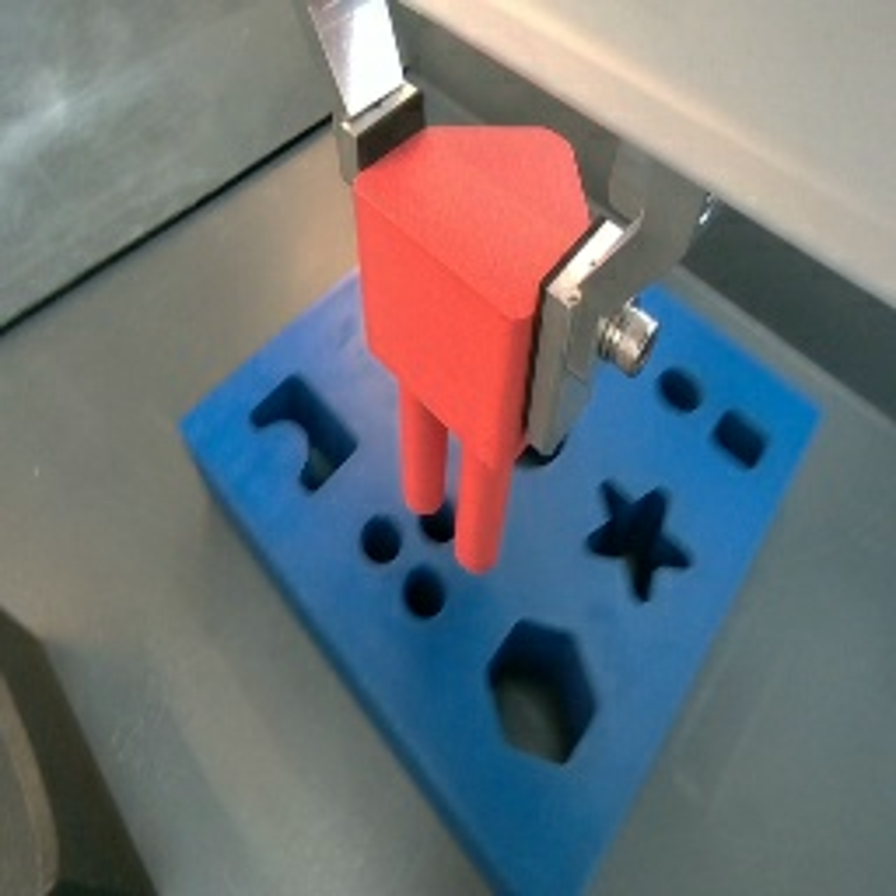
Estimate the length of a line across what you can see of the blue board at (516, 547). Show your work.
Physical span ≈ 23.6 cm
Edge pixels: (343, 673), (762, 368)
Apparent span = √((762 − 343)² + (673 − 368)²) = 518 px
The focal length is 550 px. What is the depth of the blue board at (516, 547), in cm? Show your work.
Distance = focal length × physical span / apparent span = 550 × 23.6 / 518 = 25.1 cm
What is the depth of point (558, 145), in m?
0.14
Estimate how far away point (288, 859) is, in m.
0.23
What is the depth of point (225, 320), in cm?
35.8
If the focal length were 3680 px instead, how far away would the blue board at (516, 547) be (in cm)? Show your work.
Distance = focal length × physical span / apparent span = 3680 × 23.6 / 518 = 167.7 cm
